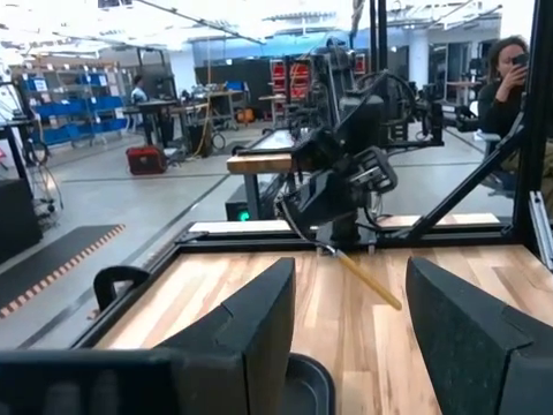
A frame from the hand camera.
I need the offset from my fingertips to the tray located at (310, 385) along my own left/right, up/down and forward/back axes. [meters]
left: 0.025 meters, down: 0.293 meters and forward: 0.250 meters
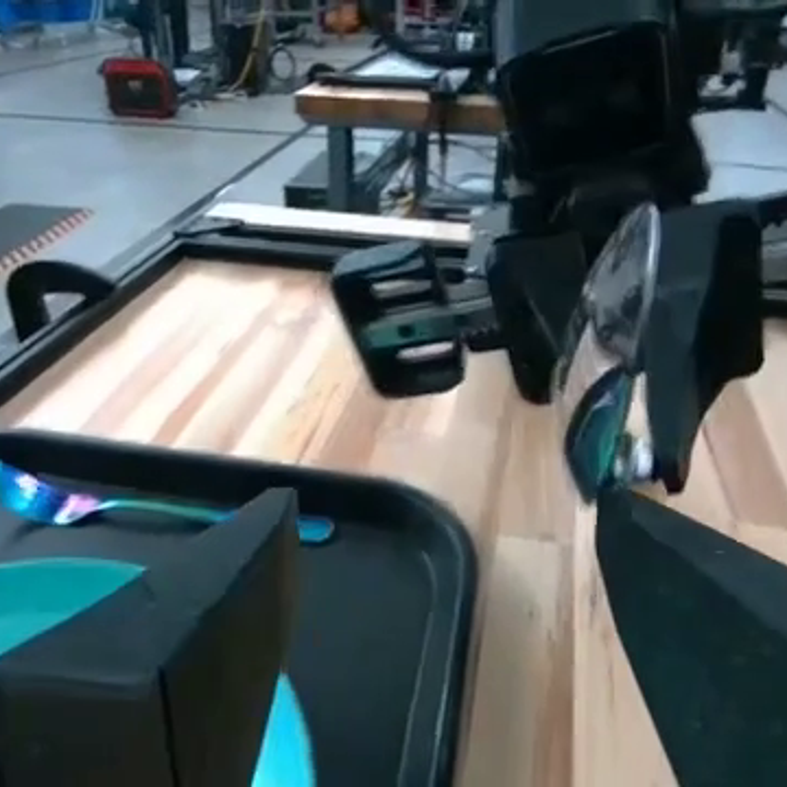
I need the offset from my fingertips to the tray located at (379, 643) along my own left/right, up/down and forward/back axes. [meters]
left: 0.017 meters, down: 0.174 meters and forward: 0.186 meters
